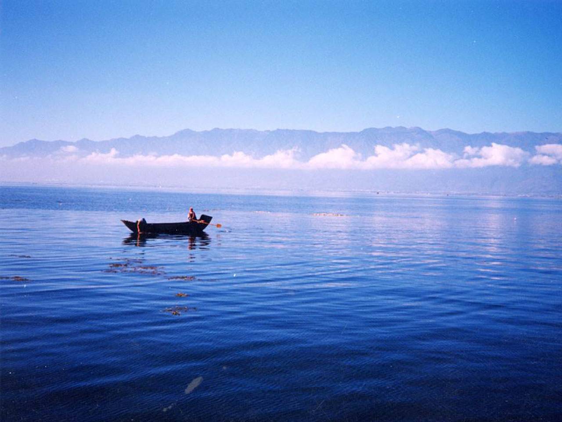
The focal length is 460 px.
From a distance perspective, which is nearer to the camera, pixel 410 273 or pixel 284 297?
pixel 284 297

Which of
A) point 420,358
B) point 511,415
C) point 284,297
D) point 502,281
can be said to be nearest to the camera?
point 511,415

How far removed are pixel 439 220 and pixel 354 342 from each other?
69916 mm

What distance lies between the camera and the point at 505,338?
46.9ft

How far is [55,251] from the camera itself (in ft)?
101

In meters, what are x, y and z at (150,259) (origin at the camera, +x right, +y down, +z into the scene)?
(-8.30, 3.07, 29.20)

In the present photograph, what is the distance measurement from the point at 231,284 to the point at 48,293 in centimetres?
773

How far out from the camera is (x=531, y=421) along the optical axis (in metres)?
9.24

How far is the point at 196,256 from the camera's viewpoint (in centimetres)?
3105

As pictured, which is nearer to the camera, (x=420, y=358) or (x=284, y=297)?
(x=420, y=358)

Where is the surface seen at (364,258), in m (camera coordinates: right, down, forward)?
(5.91, 3.33, 32.34)

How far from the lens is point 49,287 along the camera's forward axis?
19562 millimetres

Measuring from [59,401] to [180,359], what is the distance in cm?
306

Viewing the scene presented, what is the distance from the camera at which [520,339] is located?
14.3m

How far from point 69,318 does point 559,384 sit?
14.2 m

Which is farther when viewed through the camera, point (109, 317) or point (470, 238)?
point (470, 238)

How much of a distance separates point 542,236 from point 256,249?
3588 centimetres

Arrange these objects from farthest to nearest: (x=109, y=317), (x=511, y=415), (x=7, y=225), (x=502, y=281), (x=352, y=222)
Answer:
1. (x=352, y=222)
2. (x=7, y=225)
3. (x=502, y=281)
4. (x=109, y=317)
5. (x=511, y=415)

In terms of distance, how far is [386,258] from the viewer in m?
32.5

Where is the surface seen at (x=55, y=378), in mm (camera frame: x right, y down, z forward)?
(-5128, 3800, 10414)

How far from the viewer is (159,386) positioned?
10.2 metres

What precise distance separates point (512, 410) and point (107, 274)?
19.2m

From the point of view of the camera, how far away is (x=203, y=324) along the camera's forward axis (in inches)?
582
